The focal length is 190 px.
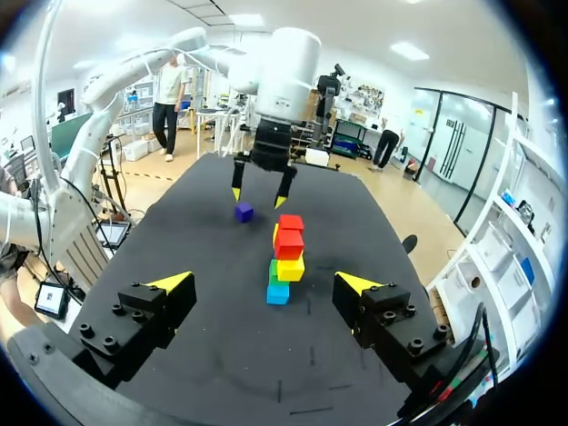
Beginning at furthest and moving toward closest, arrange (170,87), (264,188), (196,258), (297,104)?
1. (170,87)
2. (264,188)
3. (196,258)
4. (297,104)

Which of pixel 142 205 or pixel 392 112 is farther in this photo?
pixel 392 112

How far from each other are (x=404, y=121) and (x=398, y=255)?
5313mm

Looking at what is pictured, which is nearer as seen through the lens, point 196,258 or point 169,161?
point 196,258

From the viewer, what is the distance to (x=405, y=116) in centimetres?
392.7

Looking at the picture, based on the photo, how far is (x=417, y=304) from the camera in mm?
303

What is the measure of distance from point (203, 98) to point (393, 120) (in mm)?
4712

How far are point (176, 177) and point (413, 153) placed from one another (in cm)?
513.7

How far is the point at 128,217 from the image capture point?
64.6 cm

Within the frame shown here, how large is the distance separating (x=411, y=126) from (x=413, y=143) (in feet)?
1.716

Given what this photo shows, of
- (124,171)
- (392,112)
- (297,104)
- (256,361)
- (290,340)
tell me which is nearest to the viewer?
(256,361)

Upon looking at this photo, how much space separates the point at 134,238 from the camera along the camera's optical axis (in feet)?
1.028

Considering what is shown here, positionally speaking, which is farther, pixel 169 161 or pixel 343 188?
pixel 169 161

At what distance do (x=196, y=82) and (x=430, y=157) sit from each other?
5.511 metres

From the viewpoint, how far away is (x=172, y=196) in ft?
1.505

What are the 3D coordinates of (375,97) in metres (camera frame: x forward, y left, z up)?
(3.732, -2.326, 2.815)

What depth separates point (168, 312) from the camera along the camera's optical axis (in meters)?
0.070

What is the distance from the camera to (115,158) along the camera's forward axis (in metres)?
1.992

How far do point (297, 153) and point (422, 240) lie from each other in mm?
2339

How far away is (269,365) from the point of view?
0.197m

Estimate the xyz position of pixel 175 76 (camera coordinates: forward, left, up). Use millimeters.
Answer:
(1671, 1328, 1718)

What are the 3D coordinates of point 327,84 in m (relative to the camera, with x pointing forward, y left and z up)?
(2.056, -0.597, 1.658)

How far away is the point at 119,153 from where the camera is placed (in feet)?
6.910
